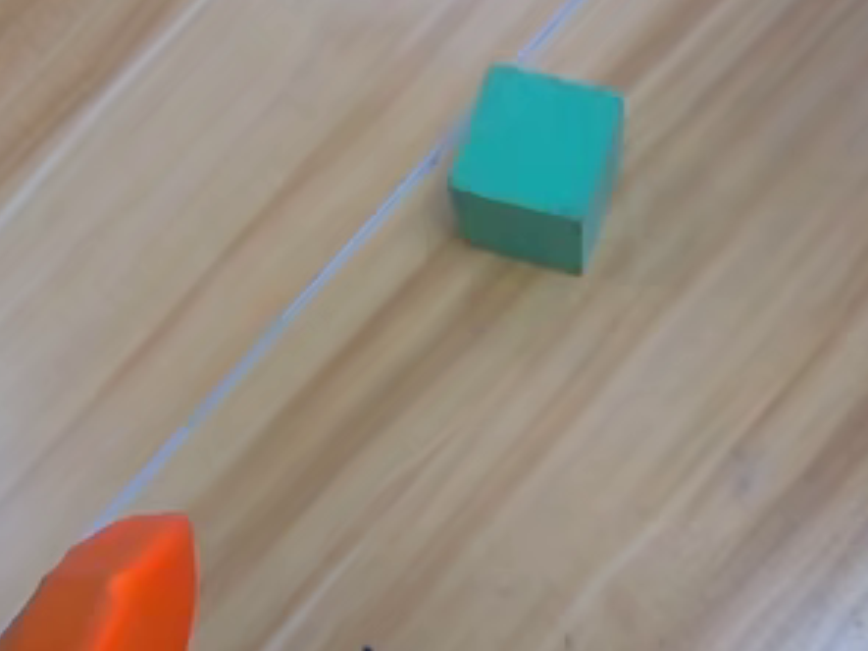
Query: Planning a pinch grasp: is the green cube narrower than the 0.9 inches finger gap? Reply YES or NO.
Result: NO
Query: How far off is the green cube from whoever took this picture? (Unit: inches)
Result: 12.7 inches
